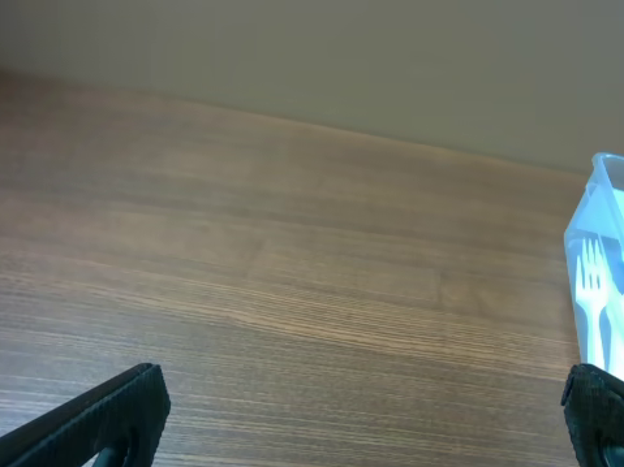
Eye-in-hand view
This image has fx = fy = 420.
With the gripper as reference, the white fork sits to the right.
The along-axis distance from the fingertips to the white fork works out to 25.4cm.
